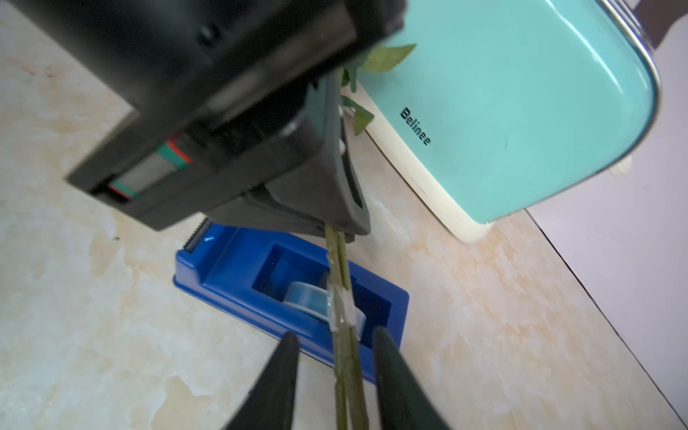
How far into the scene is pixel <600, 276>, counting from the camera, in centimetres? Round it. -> 42 cm
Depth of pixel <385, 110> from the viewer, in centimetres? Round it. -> 27 cm
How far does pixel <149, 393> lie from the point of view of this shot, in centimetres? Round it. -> 15 cm
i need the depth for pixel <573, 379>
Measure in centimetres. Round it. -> 31 cm
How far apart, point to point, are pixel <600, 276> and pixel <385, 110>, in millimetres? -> 477 mm
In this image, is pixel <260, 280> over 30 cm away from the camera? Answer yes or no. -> no
